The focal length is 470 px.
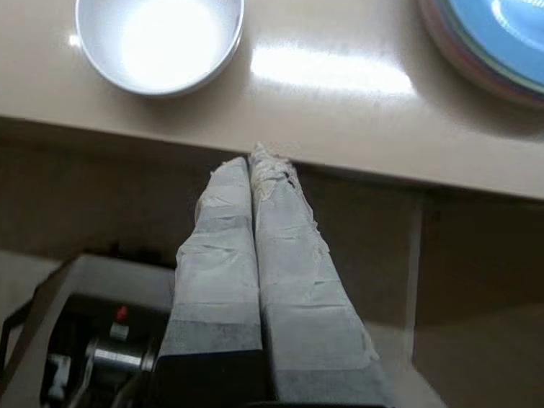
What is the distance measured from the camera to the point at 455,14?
1.021ft

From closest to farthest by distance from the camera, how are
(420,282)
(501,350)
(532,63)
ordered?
(532,63) < (501,350) < (420,282)

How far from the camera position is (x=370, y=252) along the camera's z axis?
49.67 inches

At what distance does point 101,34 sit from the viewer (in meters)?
0.316

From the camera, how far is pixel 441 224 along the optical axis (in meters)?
1.060

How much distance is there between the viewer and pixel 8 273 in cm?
127.4

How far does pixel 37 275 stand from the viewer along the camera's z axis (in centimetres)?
127.6

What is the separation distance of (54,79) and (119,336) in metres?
0.858

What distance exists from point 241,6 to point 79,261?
0.898 metres

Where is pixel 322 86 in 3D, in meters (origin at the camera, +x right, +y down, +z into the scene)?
(0.037, -0.089, 0.356)

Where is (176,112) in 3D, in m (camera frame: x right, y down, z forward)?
(-0.075, -0.072, 0.355)

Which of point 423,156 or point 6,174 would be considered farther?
point 6,174

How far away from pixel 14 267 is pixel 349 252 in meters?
0.956

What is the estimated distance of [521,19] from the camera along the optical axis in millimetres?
335

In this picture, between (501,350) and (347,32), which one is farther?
(501,350)

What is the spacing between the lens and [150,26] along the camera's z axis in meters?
0.343

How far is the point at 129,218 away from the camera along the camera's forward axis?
4.153ft

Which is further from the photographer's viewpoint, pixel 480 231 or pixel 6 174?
pixel 6 174

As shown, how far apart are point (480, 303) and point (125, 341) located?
0.761m

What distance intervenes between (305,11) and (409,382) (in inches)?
45.50

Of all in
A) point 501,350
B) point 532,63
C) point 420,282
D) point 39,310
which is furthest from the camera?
point 420,282

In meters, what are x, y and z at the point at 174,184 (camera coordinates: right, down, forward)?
(-0.270, -0.052, 1.248)

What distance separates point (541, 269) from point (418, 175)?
1.424 feet
